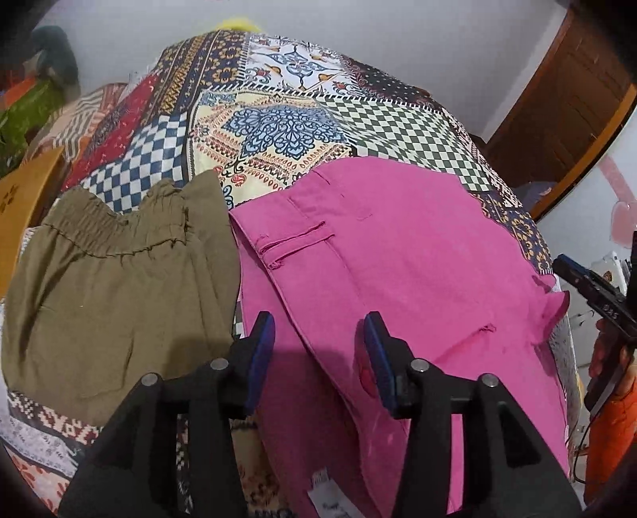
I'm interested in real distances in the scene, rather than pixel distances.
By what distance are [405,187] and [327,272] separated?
12.7 cm

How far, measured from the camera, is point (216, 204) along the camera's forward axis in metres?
0.19

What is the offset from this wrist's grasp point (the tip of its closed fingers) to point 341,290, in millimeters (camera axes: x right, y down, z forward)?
(13, -16, 5)

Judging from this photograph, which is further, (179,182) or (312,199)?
(179,182)

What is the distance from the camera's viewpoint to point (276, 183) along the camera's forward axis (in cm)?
20.1

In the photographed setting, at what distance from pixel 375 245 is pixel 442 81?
1763 millimetres

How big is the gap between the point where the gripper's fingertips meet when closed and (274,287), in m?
0.03

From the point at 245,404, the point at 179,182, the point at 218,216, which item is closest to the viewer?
the point at 245,404

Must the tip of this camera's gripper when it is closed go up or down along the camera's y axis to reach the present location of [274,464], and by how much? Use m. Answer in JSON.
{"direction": "down", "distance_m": 0.062}

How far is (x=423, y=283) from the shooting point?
0.16 meters

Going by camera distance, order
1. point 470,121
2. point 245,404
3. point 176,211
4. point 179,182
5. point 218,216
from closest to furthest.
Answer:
1. point 245,404
2. point 176,211
3. point 218,216
4. point 179,182
5. point 470,121

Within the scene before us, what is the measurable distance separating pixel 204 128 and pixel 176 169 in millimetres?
56

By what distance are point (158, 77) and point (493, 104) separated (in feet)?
7.53

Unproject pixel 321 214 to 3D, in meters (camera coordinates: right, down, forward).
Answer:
(0.001, -0.029, 0.168)

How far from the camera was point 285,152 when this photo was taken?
213mm

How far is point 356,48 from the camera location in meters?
0.95

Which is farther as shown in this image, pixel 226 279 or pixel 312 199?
pixel 312 199

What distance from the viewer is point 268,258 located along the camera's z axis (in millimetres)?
142

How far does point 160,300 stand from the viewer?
12.4 centimetres

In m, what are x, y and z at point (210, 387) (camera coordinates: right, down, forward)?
(-0.035, 0.042, 0.065)

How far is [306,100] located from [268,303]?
312 mm

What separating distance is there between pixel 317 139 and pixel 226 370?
21.5cm

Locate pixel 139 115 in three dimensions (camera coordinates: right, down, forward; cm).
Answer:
(-25.3, -19.9, 23.0)

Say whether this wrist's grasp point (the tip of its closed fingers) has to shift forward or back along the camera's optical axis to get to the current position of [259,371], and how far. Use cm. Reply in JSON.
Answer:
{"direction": "back", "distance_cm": 4.7}

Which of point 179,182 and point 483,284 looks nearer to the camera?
point 483,284

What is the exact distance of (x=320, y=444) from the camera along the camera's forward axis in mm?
91

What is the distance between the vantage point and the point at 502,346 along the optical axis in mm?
149
